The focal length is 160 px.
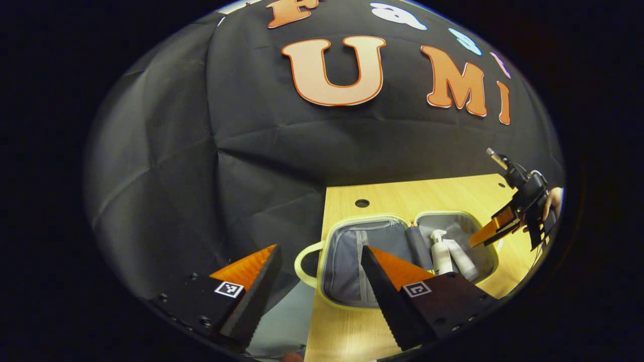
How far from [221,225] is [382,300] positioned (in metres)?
0.679

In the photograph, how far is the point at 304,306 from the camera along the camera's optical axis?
30.04 inches

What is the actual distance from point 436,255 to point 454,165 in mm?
476

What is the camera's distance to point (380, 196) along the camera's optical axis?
23.54 inches

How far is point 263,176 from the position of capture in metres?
0.629

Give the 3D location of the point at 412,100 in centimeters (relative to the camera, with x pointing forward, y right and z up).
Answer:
(41.2, 31.4, 32.8)

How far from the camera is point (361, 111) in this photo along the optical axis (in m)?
0.462

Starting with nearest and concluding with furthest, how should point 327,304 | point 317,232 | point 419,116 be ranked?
point 327,304, point 419,116, point 317,232

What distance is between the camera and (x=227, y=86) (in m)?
0.403

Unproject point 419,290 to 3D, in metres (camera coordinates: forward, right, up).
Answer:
(0.057, 0.054, -0.066)

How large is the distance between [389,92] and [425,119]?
0.595ft

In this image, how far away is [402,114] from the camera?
453 millimetres

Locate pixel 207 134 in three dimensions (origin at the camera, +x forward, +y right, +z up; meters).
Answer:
(0.488, -0.444, 0.222)

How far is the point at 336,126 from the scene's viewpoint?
50.6cm

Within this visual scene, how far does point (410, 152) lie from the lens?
0.553m

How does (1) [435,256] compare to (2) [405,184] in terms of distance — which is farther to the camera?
(2) [405,184]

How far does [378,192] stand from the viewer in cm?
62.5

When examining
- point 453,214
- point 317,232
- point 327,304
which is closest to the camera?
point 327,304

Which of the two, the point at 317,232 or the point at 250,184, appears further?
the point at 317,232

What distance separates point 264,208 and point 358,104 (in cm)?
59.0

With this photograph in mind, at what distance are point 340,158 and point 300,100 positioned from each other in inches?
11.05

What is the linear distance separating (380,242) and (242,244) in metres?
0.608
